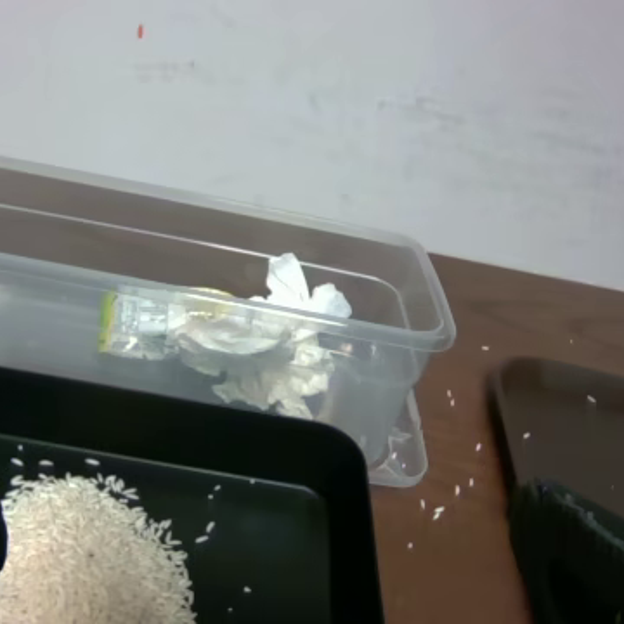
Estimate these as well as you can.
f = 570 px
Moving forward 7 centimeters along where it's aimed, does the hand stay short of the rice seen at x=89, y=555?
A. No B. Yes

B

Moving forward 9 centimeters along where it's aimed, does the hand stay short of the tub seen at x=363, y=396?
A. Yes B. No

A

Relative to the gripper's current aim, how far over and up or down is the rice seen at x=89, y=555?
A. right by 7.4 centimeters and down by 13.9 centimeters B. left by 7.4 centimeters and down by 13.9 centimeters C. right by 7.4 centimeters and up by 13.9 centimeters D. left by 7.4 centimeters and up by 13.9 centimeters

B

Sideways adjustment for the tub seen at x=363, y=396?
A. left by 5.6 centimeters B. right by 5.6 centimeters

B

